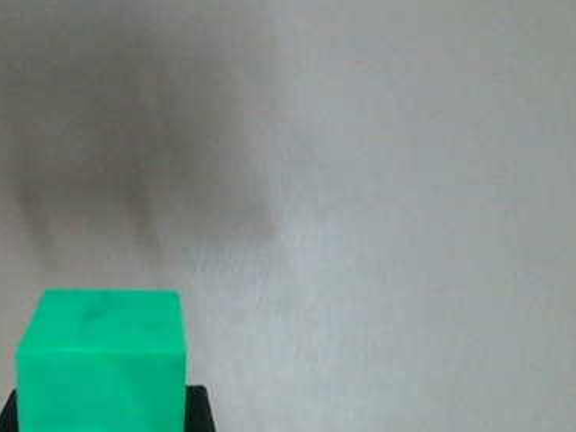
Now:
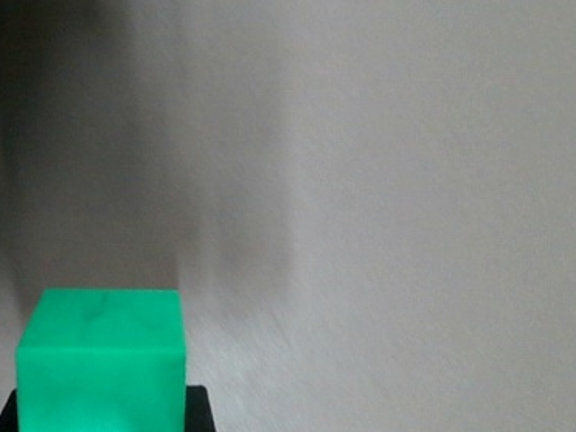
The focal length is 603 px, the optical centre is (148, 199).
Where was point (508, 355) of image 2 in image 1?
out of view
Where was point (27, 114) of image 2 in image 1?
out of view
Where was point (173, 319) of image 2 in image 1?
moved
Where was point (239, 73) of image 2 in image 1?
out of view
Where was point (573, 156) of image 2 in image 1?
out of view
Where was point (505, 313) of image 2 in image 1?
out of view
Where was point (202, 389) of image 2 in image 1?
on the gripper
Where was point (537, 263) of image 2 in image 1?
out of view
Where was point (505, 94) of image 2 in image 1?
out of view
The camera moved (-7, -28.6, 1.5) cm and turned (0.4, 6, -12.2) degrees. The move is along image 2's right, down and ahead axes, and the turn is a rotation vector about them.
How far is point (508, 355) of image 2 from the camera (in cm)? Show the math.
Match in image 1: out of view, so can't triangulate
Depth by eye ~ 19.6 cm
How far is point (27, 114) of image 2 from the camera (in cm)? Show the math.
Match in image 1: out of view, so can't triangulate
Depth by eye ~ 18.8 cm
